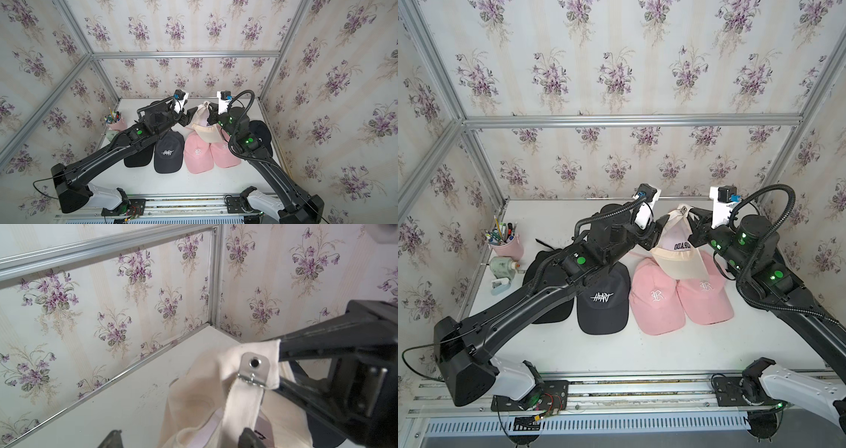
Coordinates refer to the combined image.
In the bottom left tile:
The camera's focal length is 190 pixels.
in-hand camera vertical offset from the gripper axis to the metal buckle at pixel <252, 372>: 12 mm up
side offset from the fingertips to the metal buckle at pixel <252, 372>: 44 mm right
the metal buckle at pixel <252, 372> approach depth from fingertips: 33 mm
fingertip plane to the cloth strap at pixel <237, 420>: 11 mm
